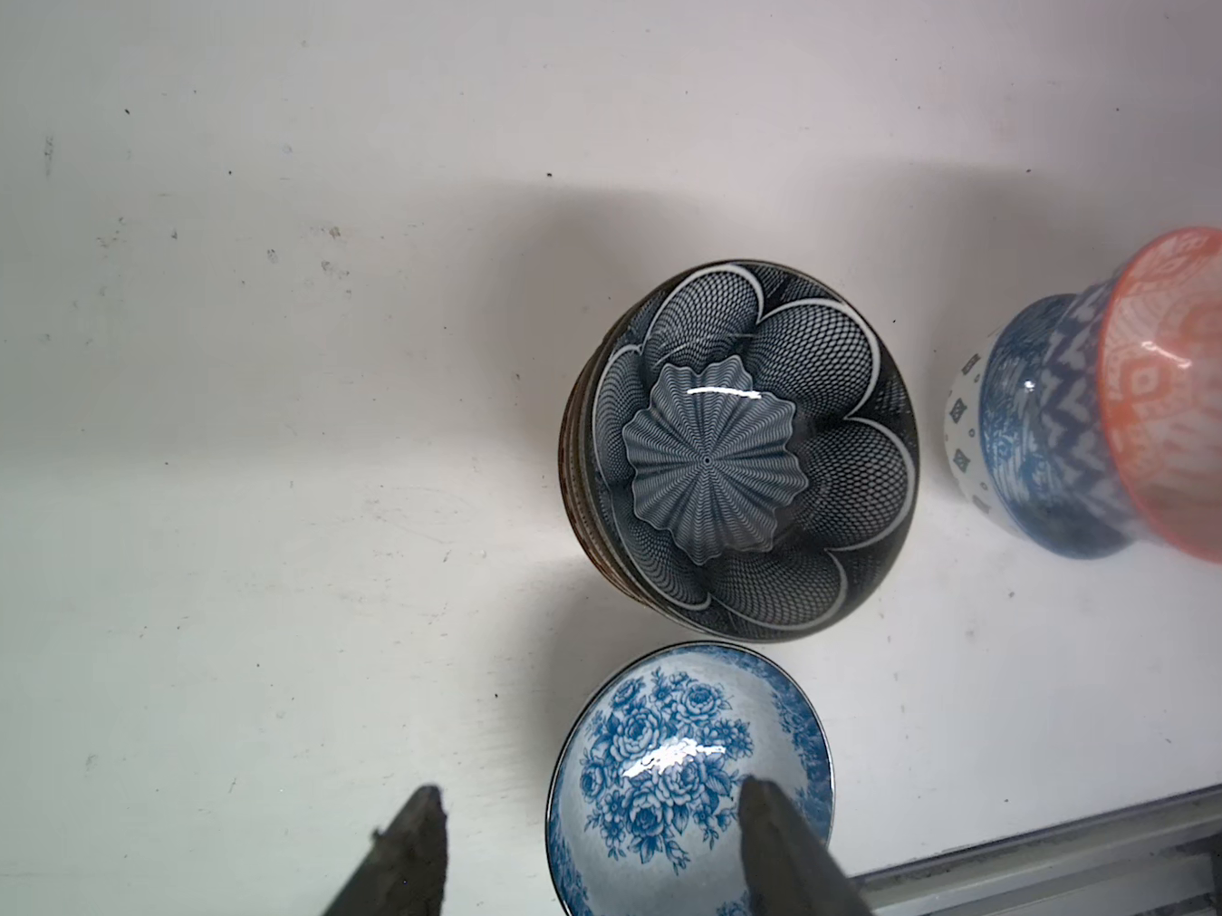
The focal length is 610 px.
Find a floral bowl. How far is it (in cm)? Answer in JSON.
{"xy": [736, 438], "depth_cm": 23.8}
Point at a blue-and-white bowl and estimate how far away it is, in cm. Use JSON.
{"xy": [699, 717], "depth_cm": 28.2}
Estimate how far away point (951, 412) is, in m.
0.301
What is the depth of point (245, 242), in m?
0.258
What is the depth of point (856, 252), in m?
0.329
